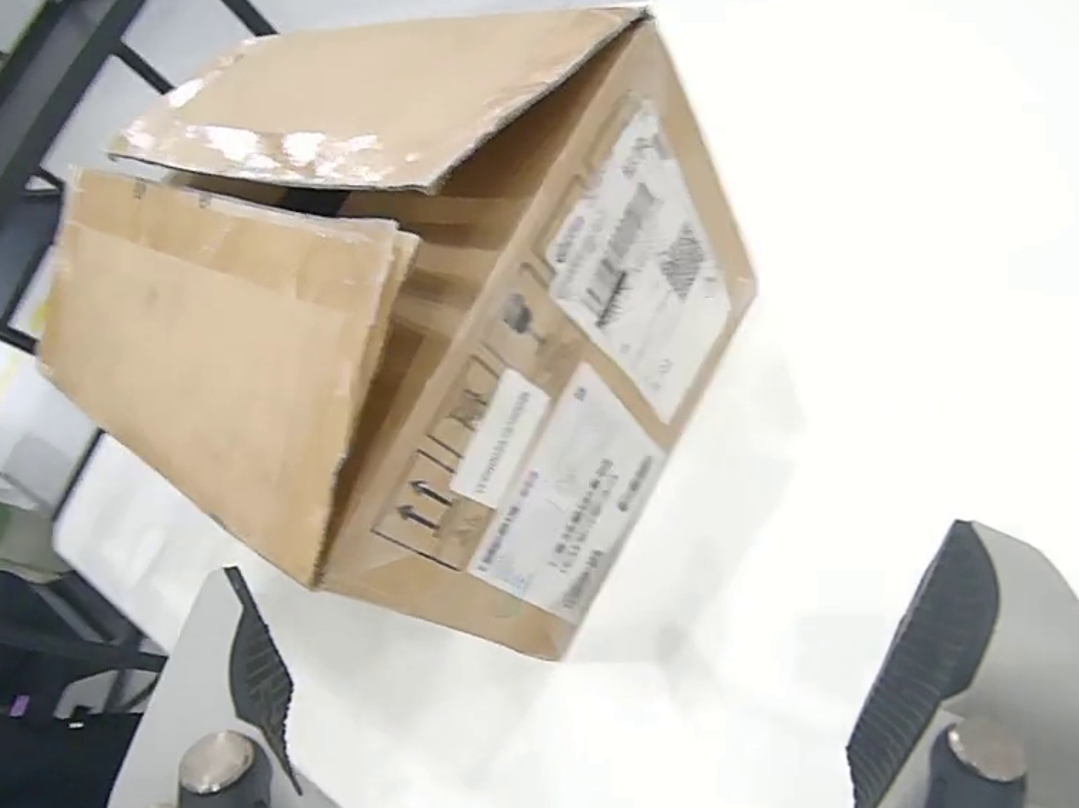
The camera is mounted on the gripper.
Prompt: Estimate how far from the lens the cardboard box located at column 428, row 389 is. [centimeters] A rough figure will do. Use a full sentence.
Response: The cardboard box located at column 428, row 389 has a depth from the camera of 23 centimeters.

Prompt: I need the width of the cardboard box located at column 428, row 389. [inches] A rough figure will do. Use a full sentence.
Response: The width of the cardboard box located at column 428, row 389 is 9 inches.

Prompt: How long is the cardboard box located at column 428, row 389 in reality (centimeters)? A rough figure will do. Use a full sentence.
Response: From one end to the other, the cardboard box located at column 428, row 389 is roughly 33 centimeters.

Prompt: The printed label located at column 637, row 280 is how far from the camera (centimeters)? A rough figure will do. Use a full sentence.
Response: The printed label located at column 637, row 280 sits 29 centimeters from the camera.

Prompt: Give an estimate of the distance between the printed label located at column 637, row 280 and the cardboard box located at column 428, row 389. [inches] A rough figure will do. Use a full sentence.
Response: A straight line from the printed label located at column 637, row 280 to the cardboard box located at column 428, row 389 would be 4 inches long.

